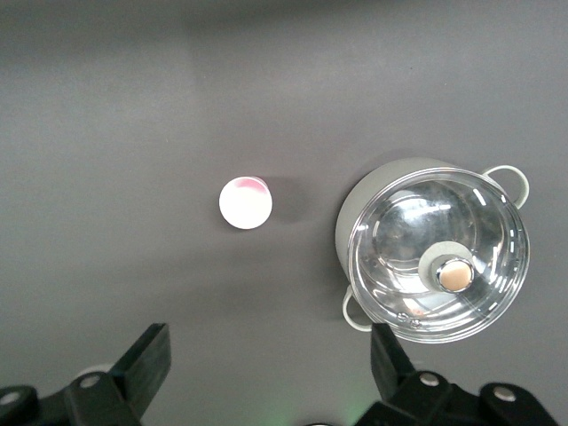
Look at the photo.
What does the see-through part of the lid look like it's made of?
Clear glass, or possibly plastic

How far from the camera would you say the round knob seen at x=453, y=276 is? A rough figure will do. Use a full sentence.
Seen from the camera, the round knob seen at x=453, y=276 lies at a depth of 16 inches.

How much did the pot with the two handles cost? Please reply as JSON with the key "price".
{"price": "can't tell from the photo"}

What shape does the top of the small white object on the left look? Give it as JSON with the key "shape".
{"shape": "round"}

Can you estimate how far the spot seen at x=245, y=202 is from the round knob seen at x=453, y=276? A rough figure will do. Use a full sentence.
distance from the round knob seen at x=453, y=276 to the spot seen at x=245, y=202 is roughly 12 inches

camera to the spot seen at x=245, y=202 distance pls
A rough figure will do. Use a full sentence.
The spot seen at x=245, y=202 sits 21 inches from the camera.

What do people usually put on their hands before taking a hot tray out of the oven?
Oven mitts

